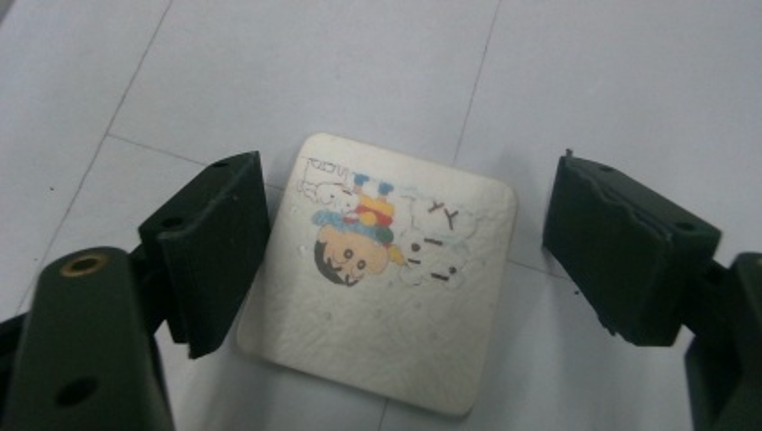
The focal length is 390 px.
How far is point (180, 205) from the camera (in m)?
0.067
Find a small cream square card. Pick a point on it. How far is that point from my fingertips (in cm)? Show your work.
Where the fingertips would meet: pixel (398, 198), depth ≈ 10.8 cm
Small cream square card: pixel (381, 273), depth ≈ 9.4 cm
Ahead = object depth − fingertip depth = 9.4 − 10.8 = -1.4 cm
Right of the fingertips ≈ -0.4 cm
Down from the fingertips ≈ 1.9 cm
Straight-line distance = √(ahead² + right² + down²) = √((-1.4)² + (-0.4)² + 1.9²) = 2.4 cm
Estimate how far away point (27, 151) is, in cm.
10.3
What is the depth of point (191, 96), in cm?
10.8
